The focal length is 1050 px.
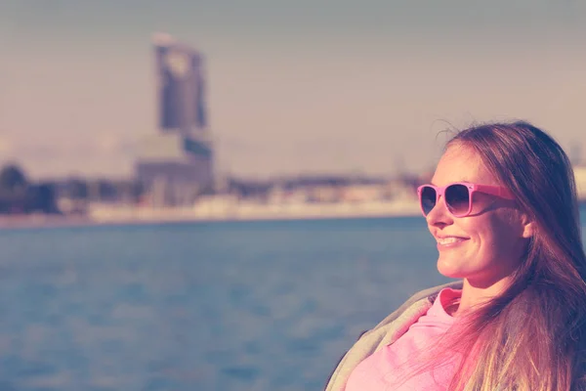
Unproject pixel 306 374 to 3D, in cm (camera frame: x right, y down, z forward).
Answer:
(21, 281, 1645)

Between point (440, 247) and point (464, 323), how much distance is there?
19cm

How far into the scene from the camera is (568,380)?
1.86m

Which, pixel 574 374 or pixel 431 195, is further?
pixel 431 195

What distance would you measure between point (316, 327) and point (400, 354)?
21637 millimetres

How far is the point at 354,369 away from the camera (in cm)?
215

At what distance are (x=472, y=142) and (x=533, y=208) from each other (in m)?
0.19

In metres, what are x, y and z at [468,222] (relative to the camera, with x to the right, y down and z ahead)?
(0.35, 0.05, 2.10)

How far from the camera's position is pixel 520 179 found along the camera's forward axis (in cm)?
205

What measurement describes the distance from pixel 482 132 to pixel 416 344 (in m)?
0.45

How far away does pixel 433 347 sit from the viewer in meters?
2.03

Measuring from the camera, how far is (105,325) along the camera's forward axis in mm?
26922

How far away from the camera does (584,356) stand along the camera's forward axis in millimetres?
1906

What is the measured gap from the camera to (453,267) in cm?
210

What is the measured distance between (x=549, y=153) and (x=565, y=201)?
0.10m

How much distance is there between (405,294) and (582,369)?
3081 centimetres

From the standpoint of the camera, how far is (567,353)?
1888mm

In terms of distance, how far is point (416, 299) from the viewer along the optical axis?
227cm

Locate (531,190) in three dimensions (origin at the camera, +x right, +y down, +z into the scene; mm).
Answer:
(470, -11, 2062)
